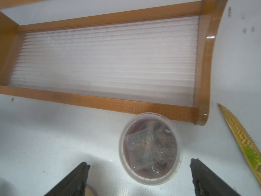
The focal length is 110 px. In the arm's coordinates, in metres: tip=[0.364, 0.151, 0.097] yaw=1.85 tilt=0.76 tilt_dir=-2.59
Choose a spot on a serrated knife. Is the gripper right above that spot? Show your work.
Serrated knife: pixel (246, 147)
Where the gripper would land: (149, 150)
Offset right in the image ≈ 0.133 m
Offset up in the image ≈ 0.009 m
Image right, in the arm's axes = (cos(yaw), sin(yaw)) = (cos(1.85), sin(1.85)) = (-0.276, 0.961)
Image up, in the arm's axes = (-sin(yaw), cos(yaw)) = (-0.961, -0.276)
Move = offset right × image right + offset up × image up = 0.133 × (-0.276, 0.961) + 0.009 × (-0.961, -0.276) = (-0.045, 0.125) m
New position = tip + move = (0.364, 0.151) + (-0.045, 0.125) = (0.319, 0.276) m
Distance to move = √((-0.045)² + 0.125²) = 0.133 m
Lined up (within 0.02 m)? 0.133 ≥ 0.02, so no
